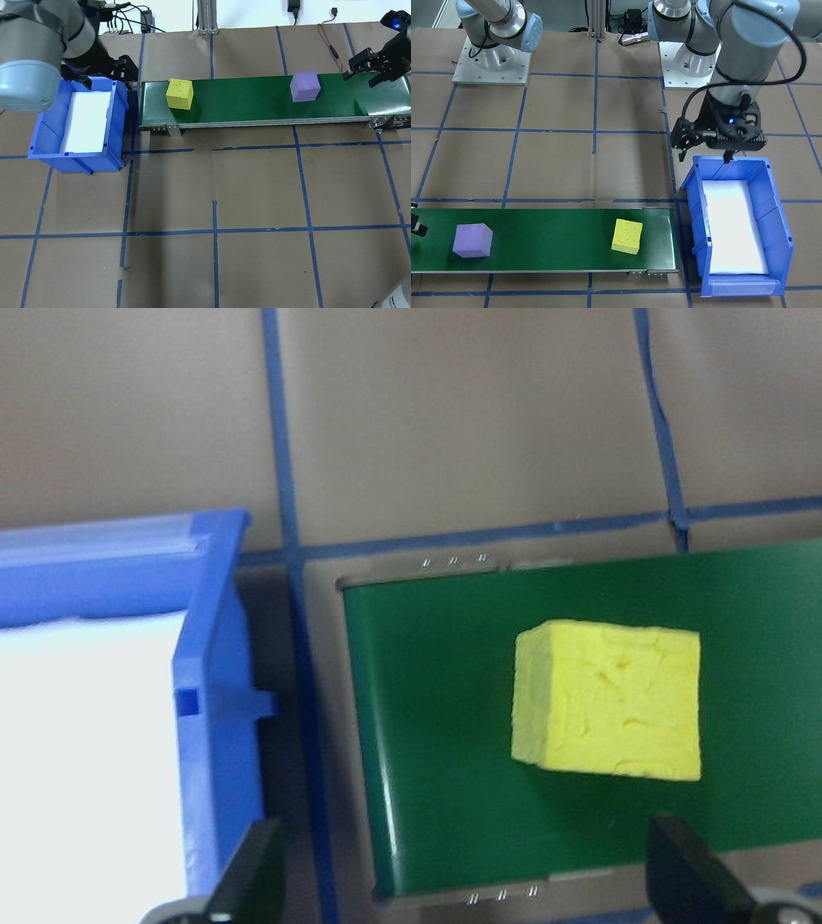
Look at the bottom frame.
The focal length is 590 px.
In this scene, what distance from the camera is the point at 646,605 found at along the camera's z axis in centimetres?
30.2

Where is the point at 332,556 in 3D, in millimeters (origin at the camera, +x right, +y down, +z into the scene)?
(-52, -38, 373)

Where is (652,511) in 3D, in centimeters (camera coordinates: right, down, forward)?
(14.9, -6.7, 37.7)

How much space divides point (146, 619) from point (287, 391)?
0.17 metres

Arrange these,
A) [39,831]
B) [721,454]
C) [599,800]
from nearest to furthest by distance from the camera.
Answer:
[599,800], [39,831], [721,454]

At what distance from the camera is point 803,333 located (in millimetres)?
387

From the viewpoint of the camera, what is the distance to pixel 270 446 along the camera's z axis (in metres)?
0.38

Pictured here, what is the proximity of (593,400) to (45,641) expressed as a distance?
1.200 feet

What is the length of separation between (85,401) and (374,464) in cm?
19.3

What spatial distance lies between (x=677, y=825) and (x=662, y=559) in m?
0.20

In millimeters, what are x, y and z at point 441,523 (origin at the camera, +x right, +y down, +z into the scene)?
(16, -59, 376)

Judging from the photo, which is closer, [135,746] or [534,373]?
[135,746]

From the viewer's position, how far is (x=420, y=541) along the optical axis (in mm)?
374

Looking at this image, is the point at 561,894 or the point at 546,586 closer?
the point at 546,586

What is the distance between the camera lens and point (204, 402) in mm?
385

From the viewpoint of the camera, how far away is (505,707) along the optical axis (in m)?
0.30

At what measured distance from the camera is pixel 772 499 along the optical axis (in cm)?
37.7

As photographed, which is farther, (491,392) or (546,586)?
(491,392)

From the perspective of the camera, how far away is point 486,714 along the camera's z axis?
0.30 m

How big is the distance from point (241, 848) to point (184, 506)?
30.0cm

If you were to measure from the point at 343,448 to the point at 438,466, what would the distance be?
62 mm

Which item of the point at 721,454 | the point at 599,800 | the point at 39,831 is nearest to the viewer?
the point at 599,800

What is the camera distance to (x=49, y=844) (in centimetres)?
32.6
